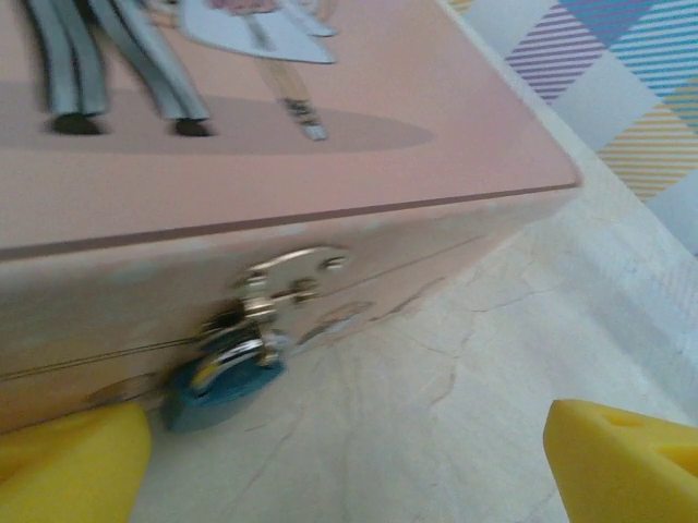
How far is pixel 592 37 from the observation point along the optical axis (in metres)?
0.520

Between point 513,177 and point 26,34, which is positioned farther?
point 513,177

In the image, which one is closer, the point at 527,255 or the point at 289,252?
the point at 289,252

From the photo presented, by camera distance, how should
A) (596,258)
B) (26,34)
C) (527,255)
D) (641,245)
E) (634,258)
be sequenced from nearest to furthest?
(26,34), (527,255), (596,258), (634,258), (641,245)

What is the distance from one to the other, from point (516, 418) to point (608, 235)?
26.1cm

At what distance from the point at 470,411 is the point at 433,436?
26mm

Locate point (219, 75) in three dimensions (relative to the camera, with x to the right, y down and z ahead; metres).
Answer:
(-0.021, -0.032, 0.072)

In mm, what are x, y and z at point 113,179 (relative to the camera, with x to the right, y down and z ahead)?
(-28, -10, 51)

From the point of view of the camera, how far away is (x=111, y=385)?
81mm

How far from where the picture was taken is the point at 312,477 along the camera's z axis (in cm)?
12.9

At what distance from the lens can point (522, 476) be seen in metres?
0.172

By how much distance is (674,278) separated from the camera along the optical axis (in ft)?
1.320

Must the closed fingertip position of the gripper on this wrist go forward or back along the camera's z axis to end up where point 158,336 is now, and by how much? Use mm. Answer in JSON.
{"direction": "back", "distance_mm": 22}

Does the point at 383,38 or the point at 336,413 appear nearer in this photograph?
the point at 383,38

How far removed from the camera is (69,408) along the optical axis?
8.1 cm

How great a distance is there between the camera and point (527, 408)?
0.196 metres

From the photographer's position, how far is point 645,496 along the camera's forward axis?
6.5cm

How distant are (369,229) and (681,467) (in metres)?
0.060

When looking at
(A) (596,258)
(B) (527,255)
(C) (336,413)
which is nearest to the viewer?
(C) (336,413)

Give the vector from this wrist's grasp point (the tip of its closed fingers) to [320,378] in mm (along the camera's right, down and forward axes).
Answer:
(-9, 5, 57)

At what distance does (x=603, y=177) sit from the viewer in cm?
46.9

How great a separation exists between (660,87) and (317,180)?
0.602 meters

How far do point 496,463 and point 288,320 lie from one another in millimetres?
120

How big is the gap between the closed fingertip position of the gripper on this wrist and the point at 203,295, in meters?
0.046

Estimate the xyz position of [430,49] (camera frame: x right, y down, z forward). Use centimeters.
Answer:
(2.7, -6.5, 13.0)

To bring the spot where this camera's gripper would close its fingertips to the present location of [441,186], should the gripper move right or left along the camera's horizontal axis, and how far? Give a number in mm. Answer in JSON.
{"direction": "right", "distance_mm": 20}
